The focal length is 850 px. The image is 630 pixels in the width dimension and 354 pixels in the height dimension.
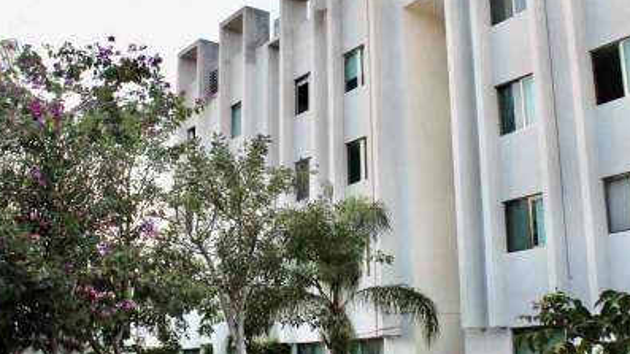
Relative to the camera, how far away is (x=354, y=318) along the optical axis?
84.2 ft

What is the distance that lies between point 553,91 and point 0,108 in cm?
1416

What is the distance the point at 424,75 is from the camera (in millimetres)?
26213

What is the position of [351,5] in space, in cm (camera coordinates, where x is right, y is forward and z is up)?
(120, 2822, 567)

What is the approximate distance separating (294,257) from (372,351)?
559 centimetres

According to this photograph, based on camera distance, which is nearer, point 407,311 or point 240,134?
point 407,311

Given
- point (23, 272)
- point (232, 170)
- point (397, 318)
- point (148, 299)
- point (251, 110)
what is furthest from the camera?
point (251, 110)

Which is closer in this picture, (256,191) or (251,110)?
(256,191)

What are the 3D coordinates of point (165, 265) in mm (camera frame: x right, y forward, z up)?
(-3043, 17374, -1812)

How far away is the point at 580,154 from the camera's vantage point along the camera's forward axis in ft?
65.7

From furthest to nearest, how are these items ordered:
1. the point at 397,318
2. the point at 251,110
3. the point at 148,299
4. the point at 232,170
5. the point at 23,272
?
the point at 251,110
the point at 397,318
the point at 232,170
the point at 148,299
the point at 23,272

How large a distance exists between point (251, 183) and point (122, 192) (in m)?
3.66

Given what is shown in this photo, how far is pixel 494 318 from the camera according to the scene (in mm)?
21350

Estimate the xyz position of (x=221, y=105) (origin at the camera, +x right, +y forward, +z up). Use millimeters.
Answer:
(-3797, 34508, 2895)

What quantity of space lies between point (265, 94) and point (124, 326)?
15.5 meters

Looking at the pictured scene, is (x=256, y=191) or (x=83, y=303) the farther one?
(x=256, y=191)

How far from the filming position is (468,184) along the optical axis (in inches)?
901

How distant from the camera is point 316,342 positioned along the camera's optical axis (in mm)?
27451

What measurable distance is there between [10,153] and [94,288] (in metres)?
2.82

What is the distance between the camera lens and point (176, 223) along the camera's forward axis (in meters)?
20.2

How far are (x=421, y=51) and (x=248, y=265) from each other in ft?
32.3

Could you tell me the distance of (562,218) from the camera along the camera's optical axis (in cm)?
2034

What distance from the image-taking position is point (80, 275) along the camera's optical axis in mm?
13773
